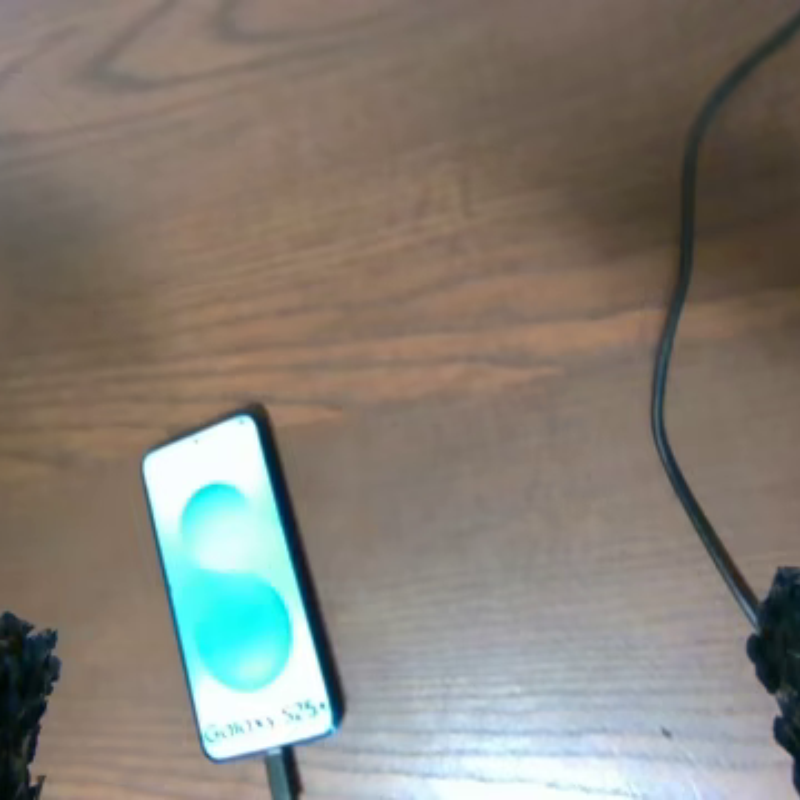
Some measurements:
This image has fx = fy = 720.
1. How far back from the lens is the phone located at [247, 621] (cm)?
~34.7 centimetres
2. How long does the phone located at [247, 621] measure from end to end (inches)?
~6.2 inches
